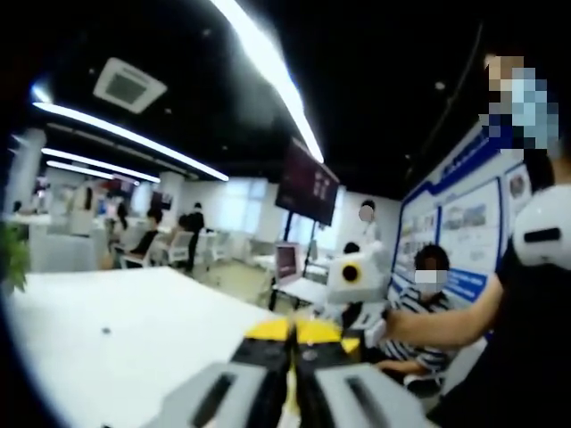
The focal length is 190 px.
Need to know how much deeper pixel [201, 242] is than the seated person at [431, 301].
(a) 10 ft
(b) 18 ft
a

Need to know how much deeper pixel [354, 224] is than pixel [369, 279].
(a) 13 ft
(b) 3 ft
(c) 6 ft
a

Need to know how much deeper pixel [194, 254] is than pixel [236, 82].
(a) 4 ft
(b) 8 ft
a

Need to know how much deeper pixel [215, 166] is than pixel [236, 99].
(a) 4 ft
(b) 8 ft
b

